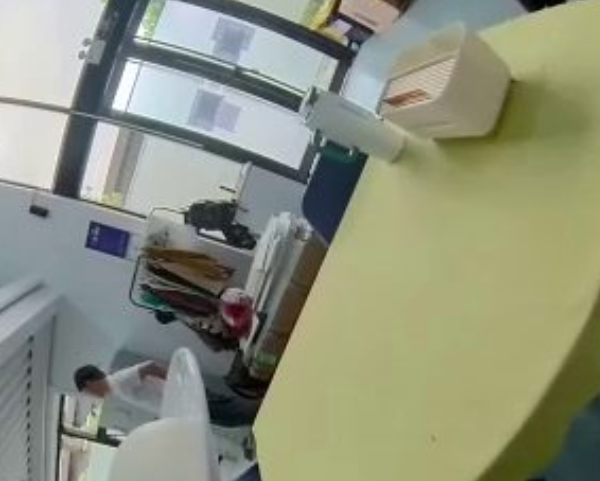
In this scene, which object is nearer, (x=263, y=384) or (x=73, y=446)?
(x=263, y=384)

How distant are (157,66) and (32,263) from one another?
2575 millimetres

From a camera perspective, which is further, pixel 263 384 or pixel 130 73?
pixel 130 73

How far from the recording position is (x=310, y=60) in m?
3.702

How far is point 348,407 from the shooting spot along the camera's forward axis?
57.8 cm

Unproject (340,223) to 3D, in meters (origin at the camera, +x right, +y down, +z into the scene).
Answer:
(0.120, -0.052, 1.007)

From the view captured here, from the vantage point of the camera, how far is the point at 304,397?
74.5 cm

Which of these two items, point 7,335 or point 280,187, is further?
point 280,187

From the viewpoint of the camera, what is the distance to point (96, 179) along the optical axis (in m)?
3.228

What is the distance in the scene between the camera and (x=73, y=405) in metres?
3.352

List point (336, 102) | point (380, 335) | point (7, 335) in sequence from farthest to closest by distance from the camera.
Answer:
point (7, 335), point (336, 102), point (380, 335)

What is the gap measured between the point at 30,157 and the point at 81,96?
902 mm

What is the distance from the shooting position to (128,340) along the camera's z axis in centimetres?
319.2

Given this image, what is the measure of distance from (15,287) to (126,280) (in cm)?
118.5

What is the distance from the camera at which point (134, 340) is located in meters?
3.213

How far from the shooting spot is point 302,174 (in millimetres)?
3835

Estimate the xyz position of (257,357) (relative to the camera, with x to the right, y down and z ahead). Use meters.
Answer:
(-0.315, 0.906, 2.397)

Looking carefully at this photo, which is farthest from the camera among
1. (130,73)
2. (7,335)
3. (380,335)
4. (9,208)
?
(130,73)

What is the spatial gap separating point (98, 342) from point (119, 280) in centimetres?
82.6

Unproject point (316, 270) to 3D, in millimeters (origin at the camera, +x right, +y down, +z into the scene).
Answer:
(127, 213, 2413)

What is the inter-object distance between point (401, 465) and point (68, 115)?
410.1 centimetres

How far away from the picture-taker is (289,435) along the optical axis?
72.5cm

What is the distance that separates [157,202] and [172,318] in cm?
133.9
